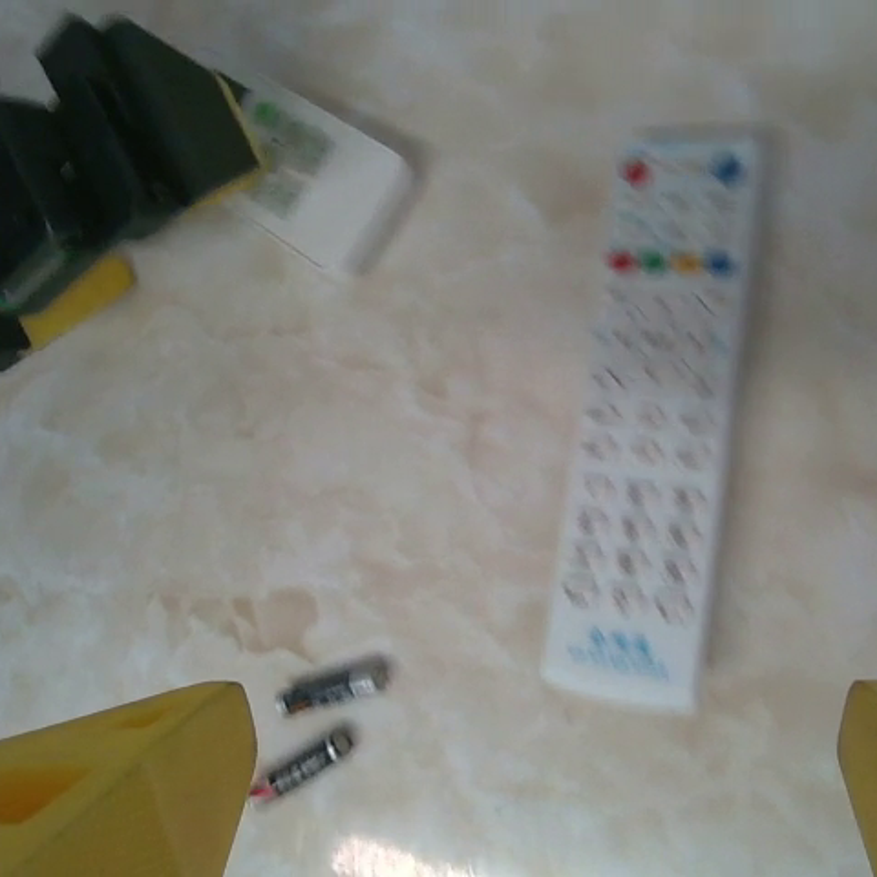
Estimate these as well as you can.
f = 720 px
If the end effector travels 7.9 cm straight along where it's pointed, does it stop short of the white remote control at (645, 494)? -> yes
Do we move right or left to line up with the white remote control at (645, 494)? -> That's right.
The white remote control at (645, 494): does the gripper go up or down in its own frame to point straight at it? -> You'd move down.
